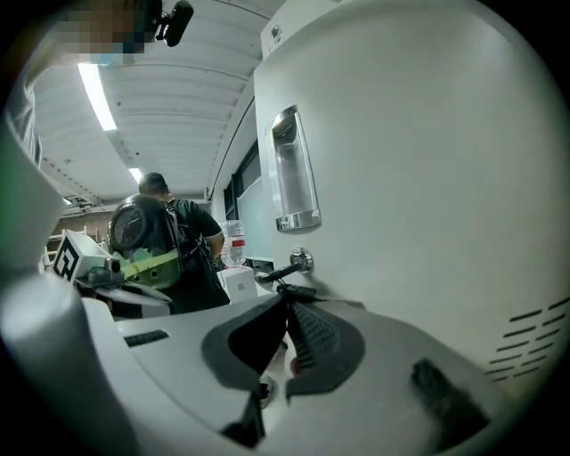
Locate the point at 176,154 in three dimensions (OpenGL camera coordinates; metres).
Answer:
(-2.255, 1.485, -2.131)

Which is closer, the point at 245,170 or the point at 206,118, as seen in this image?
the point at 206,118

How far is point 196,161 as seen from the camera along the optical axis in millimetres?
2576

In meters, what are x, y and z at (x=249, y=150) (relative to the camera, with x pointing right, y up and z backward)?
(-0.658, 1.391, -2.219)

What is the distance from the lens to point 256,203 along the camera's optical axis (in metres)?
2.110

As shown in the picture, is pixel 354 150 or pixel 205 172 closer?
pixel 354 150

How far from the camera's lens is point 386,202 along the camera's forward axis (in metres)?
0.085

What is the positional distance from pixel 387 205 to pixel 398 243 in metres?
0.029

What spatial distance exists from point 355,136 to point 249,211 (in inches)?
93.92

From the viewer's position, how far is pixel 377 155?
0.280 feet

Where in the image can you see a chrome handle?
(294,175)

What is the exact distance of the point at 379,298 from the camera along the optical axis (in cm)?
9.0

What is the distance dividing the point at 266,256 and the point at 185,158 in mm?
2753

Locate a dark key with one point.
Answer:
(285, 272)

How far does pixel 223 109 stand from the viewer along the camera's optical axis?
1521mm

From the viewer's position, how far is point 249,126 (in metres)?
1.665

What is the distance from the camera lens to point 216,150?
2430 mm

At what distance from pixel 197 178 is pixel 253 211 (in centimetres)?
249.2

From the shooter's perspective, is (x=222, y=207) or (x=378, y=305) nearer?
(x=378, y=305)
